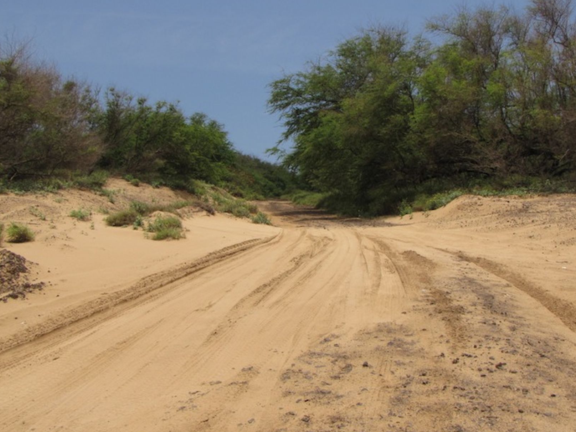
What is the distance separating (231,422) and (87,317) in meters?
3.09

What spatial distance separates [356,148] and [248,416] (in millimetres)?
22256

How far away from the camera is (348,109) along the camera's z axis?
24737 mm

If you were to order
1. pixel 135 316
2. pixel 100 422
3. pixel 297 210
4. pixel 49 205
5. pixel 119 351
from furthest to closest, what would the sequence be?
pixel 297 210
pixel 49 205
pixel 135 316
pixel 119 351
pixel 100 422

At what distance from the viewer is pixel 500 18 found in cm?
2440

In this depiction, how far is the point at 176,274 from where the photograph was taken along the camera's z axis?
825 centimetres

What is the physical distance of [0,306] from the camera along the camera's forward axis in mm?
6405

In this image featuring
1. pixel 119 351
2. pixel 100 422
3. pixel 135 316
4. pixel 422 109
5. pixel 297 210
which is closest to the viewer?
pixel 100 422

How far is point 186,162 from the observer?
25898mm

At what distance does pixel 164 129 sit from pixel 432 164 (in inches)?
483

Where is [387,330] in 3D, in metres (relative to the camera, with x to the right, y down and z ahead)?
(1.06, 1.22, 5.73)

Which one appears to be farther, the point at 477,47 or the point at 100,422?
the point at 477,47

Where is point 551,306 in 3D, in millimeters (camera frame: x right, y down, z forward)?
(3407, 1163, 6954)

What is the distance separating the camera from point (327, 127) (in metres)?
27.1

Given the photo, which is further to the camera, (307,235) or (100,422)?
(307,235)

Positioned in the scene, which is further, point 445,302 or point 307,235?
point 307,235

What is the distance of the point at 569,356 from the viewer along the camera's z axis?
5141 millimetres

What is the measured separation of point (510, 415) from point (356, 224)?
15.3 meters

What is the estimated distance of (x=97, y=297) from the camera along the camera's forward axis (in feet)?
22.9

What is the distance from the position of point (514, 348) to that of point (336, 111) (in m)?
28.5

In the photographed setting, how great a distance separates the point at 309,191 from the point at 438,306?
36432mm

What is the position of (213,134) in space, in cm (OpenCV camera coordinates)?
(-392, -428, 2844)

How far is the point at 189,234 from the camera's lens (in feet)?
39.3
